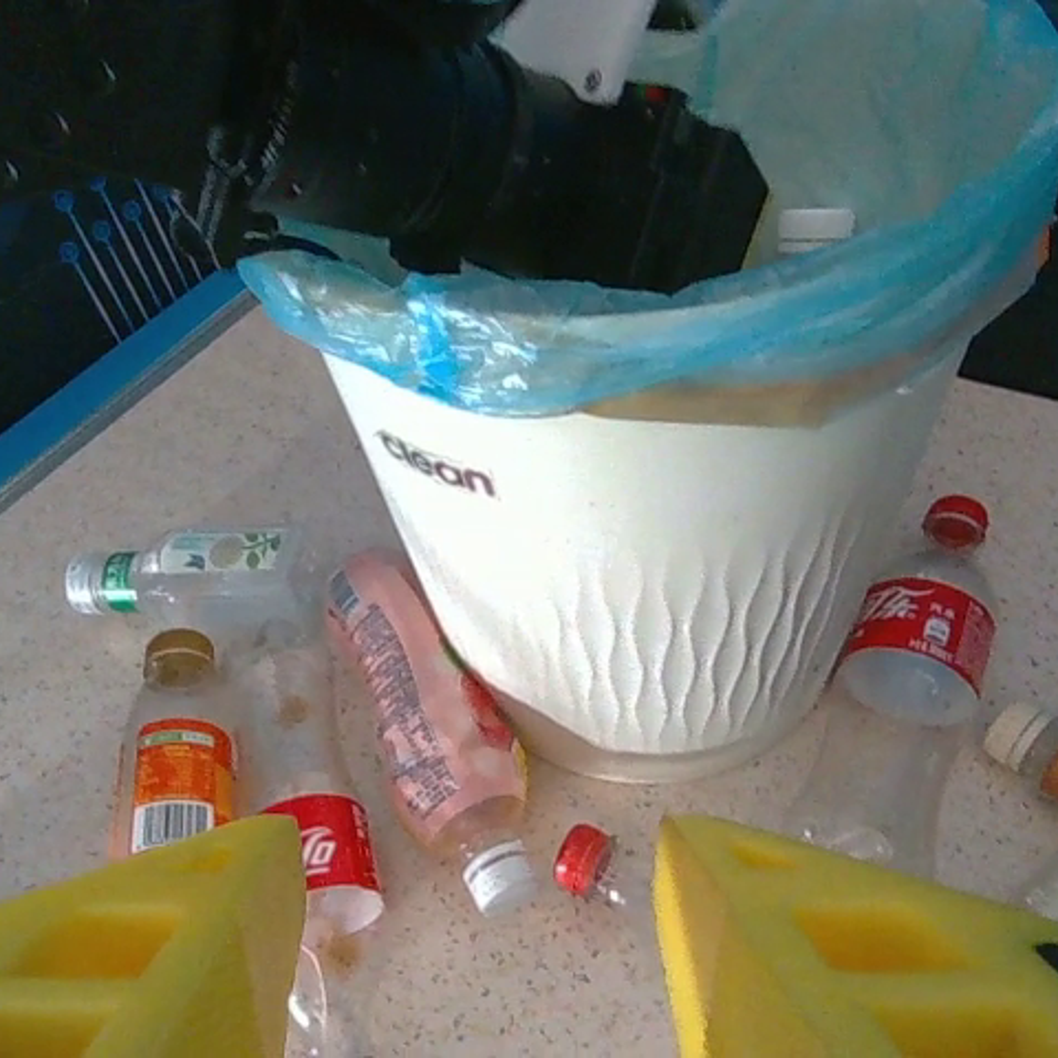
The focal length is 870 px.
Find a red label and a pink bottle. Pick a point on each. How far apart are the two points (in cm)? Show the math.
Red label: at (331, 821), depth ≈ 39.6 cm
Pink bottle: at (452, 759), depth ≈ 39.6 cm
Difference across the image ≈ 6.3 cm
Depth difference = 39.6 - 39.6 = 0.0 cm
Straight-line distance = √(difference across the image² + depth difference²) = √(6.3² + 0.0²) = 6.3 cm
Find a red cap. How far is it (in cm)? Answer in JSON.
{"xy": [957, 519], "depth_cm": 46.8}
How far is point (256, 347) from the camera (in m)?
0.763
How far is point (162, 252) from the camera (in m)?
0.828
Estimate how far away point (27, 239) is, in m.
0.718
